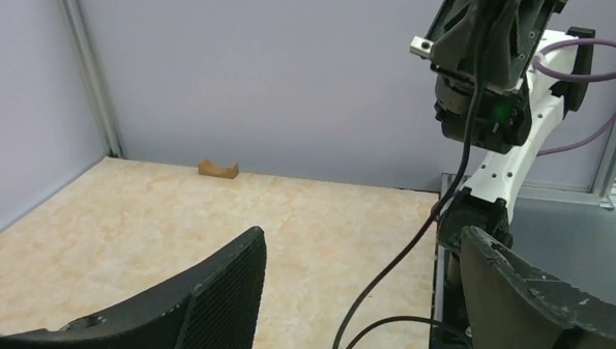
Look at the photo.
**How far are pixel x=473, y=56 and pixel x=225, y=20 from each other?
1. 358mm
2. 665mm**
2.

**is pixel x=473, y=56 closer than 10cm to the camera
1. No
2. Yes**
1.

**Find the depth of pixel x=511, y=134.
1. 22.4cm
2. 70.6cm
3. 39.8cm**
3.

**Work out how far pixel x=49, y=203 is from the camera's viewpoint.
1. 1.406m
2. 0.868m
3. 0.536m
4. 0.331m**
2.

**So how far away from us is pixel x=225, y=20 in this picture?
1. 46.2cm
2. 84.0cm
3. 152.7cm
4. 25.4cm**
2.

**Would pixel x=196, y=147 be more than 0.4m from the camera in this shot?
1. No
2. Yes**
2.

